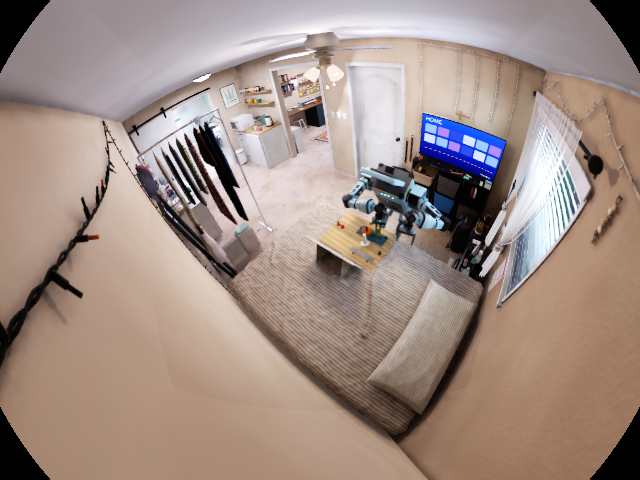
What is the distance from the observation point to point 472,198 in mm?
2091

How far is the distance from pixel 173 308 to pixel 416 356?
4.065 ft

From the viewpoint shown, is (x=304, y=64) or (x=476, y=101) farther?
(x=304, y=64)

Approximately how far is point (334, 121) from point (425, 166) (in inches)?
65.46

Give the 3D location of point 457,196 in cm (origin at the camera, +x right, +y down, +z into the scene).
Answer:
(174.5, -55.2, 234.3)

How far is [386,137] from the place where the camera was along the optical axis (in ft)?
9.51

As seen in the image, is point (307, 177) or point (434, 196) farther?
point (307, 177)

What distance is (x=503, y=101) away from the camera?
52.85 inches

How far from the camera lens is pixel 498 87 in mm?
1281

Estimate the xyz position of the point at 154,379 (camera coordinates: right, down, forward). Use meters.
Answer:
(-0.157, 0.132, 0.133)

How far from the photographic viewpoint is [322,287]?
161.9cm

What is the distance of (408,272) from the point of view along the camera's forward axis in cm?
158.2

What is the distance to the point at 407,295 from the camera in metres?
1.46

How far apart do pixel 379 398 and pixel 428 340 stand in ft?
1.53

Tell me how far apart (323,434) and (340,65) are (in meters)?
3.57

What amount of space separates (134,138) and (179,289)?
4628mm

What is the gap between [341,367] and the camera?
1217 mm

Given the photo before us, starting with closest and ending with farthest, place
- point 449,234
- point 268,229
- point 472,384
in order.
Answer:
point 472,384 < point 449,234 < point 268,229

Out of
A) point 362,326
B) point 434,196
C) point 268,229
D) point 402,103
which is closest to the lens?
point 362,326

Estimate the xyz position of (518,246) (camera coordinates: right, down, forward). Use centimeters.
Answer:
(137.8, 4.5, 106.4)

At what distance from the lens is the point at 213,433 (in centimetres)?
13.4

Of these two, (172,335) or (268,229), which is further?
(268,229)

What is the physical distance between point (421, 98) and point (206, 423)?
299.2cm
